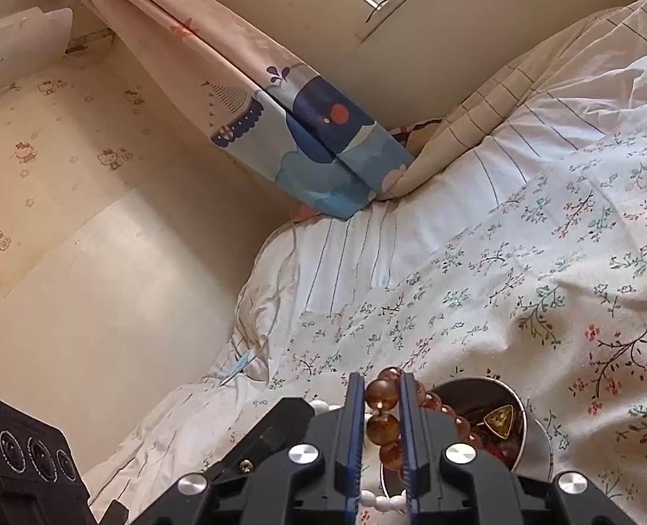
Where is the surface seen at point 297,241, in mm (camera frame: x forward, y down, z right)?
(918, -55, -67)

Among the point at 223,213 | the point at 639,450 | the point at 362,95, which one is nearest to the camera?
the point at 639,450

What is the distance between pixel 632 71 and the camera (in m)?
0.317

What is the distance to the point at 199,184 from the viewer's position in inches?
47.92

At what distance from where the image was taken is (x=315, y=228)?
0.924m

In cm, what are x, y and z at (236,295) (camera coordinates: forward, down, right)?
(107.1, 9.6, -26.5)

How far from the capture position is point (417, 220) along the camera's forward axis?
708 mm

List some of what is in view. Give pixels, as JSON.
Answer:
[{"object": "amber bead bracelet", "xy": [383, 415]}]

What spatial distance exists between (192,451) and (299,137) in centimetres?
77.7

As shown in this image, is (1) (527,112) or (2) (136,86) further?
(2) (136,86)

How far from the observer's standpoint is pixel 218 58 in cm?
89.9

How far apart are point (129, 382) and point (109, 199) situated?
1.839ft

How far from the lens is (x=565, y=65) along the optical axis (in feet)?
1.633

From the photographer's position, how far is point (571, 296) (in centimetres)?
19.5

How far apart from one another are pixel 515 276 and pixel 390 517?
227 mm

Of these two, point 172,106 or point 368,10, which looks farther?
point 172,106

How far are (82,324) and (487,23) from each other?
4.216 feet

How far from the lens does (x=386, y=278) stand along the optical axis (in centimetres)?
63.5
